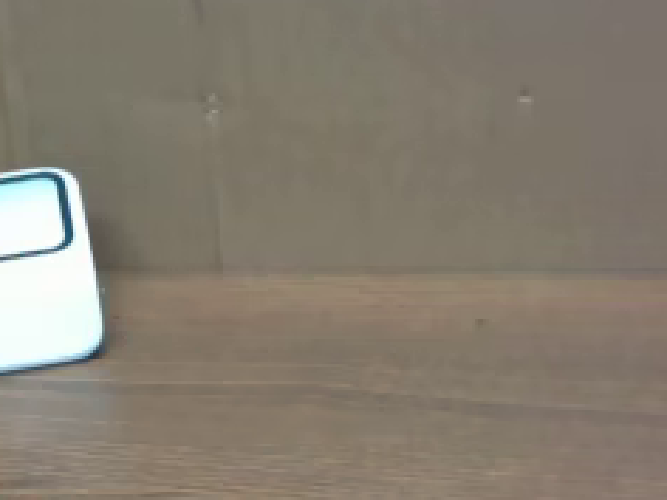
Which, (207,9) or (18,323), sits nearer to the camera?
(18,323)

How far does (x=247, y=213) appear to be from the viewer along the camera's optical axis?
63.9cm

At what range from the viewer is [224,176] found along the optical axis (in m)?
0.631

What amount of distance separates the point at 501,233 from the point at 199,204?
0.653 feet

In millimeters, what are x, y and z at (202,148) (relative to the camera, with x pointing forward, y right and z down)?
(626, -90, -69)

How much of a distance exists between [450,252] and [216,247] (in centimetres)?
15.8

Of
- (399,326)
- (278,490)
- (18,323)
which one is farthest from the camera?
(399,326)

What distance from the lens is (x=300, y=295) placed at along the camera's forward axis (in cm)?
61.8

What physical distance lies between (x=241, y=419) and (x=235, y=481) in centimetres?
5.4

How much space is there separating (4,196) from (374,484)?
30.0 centimetres

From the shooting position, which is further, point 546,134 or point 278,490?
point 546,134

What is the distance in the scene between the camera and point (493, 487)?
42.4 centimetres

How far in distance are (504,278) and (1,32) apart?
37.5 cm

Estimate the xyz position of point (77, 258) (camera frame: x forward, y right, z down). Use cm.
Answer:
(52.7, -15.1, 0.4)

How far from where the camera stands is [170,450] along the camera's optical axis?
1.467 feet

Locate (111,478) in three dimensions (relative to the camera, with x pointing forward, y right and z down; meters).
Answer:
(0.426, -0.106, 0.110)

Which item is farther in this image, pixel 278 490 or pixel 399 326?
pixel 399 326

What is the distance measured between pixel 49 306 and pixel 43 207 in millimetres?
71

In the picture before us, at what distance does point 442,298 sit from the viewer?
1.991 ft

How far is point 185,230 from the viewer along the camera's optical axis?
65.0 centimetres

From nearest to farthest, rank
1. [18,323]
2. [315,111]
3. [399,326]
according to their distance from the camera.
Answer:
1. [18,323]
2. [399,326]
3. [315,111]

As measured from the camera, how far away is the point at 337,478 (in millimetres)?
428

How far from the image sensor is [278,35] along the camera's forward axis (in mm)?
593
